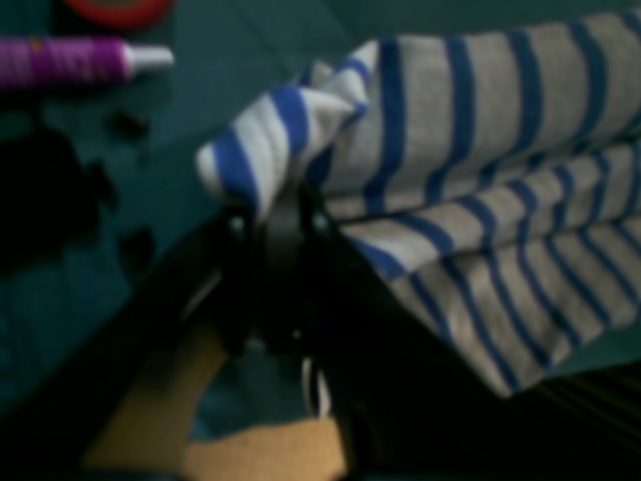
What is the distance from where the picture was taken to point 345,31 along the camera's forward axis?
18.5 centimetres

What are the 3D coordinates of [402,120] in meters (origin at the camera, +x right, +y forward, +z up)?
(0.030, 0.158, 0.044)

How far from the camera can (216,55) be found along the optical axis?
6.76 inches

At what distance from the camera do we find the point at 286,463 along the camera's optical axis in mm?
214

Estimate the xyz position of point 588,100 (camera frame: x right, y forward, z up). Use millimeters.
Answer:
(110, 184, 58)

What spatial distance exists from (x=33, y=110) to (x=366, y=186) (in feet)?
0.45

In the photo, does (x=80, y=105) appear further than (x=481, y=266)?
No

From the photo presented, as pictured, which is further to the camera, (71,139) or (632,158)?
(632,158)

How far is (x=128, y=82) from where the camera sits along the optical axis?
0.536 ft

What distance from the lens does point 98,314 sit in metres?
0.17

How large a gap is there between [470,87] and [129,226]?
149mm

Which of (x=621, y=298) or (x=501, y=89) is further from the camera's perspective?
(x=621, y=298)

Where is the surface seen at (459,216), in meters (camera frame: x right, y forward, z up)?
(0.058, 0.181, 0.010)

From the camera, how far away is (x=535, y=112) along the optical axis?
17.9 cm

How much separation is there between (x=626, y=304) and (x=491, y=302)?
69 mm

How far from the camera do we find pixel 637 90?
0.619 ft

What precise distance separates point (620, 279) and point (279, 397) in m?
0.17

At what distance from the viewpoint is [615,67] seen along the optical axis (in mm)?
183

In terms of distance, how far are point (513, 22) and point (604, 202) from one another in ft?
0.31

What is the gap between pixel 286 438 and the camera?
21.2cm

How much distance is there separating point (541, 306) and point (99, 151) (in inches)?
8.46
